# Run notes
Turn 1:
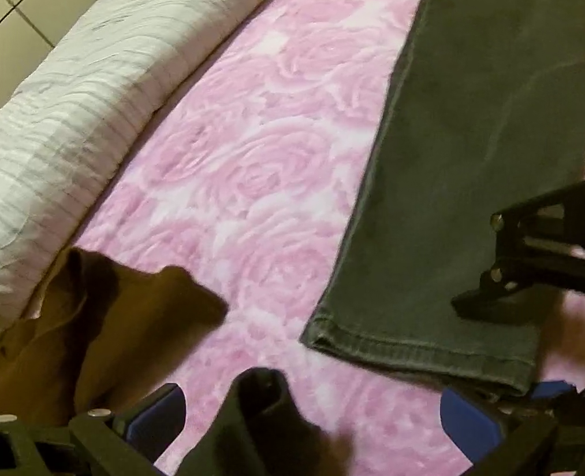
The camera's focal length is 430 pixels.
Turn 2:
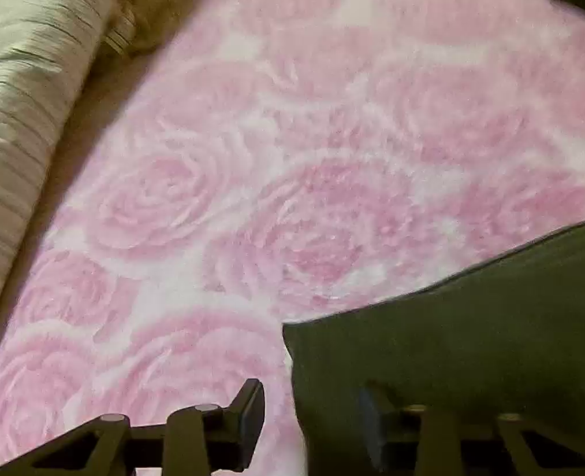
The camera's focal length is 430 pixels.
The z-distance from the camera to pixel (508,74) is 299 mm.
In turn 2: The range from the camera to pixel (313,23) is 378 mm.
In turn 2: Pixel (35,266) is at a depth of 313 mm.
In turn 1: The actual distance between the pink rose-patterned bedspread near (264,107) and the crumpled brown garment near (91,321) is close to 278 mm.
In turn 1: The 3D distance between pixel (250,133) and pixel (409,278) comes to 240 mm.
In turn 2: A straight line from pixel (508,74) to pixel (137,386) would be 349 mm long.
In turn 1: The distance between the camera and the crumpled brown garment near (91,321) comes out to 359 mm.
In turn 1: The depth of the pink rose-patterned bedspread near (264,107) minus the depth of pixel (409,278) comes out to 174 mm.
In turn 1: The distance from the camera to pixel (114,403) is 324 mm.
